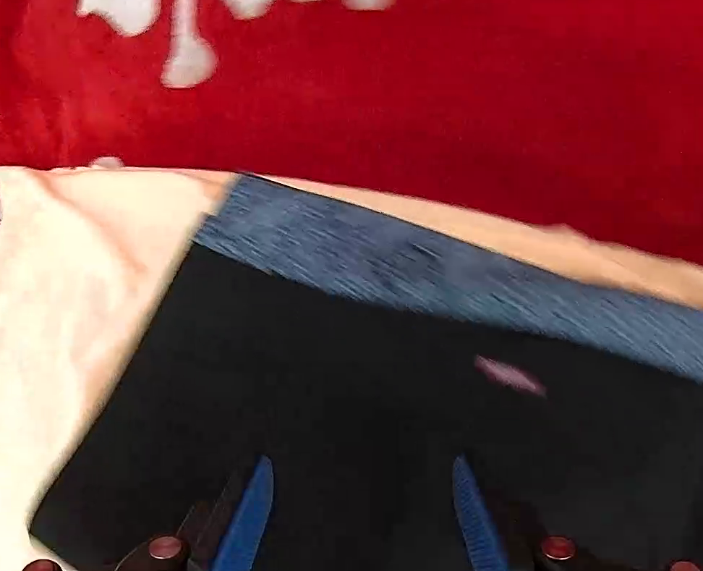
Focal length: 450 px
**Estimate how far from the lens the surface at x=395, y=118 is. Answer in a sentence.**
The surface at x=395, y=118 has a depth from the camera of 0.213 metres.

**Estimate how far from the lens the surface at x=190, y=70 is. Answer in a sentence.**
The surface at x=190, y=70 has a depth from the camera of 0.213 metres.

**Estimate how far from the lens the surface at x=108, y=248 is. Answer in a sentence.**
The surface at x=108, y=248 has a depth from the camera of 0.264 metres.

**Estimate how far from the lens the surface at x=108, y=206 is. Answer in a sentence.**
The surface at x=108, y=206 has a depth from the camera of 0.279 metres.

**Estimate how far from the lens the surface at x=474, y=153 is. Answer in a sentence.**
The surface at x=474, y=153 has a depth from the camera of 0.216 metres.

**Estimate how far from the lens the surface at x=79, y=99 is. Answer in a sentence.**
The surface at x=79, y=99 has a depth from the camera of 0.236 metres.

